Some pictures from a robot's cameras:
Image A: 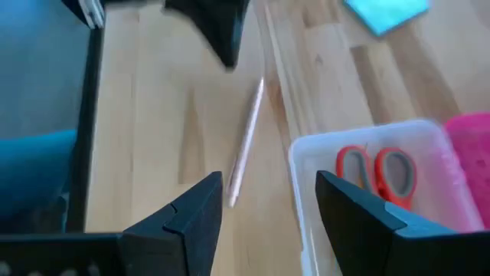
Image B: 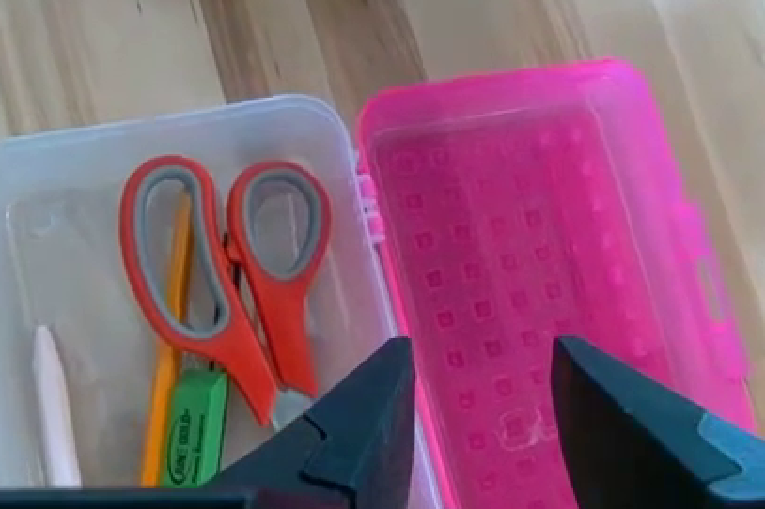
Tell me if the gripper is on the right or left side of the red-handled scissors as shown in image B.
right
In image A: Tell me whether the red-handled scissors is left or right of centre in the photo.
right
